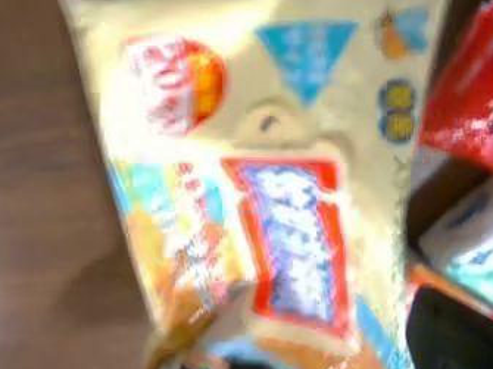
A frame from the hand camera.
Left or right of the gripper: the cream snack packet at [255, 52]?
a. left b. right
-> b. right
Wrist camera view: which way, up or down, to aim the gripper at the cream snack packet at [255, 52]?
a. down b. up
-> b. up
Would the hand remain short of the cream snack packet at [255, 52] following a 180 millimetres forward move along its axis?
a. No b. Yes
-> a. No
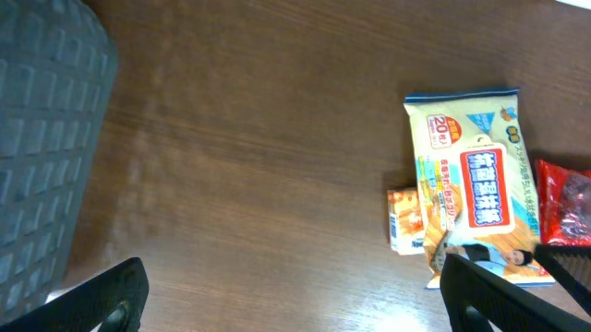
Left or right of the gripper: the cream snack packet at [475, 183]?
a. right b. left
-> a. right
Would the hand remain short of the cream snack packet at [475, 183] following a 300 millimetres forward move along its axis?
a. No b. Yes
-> a. No
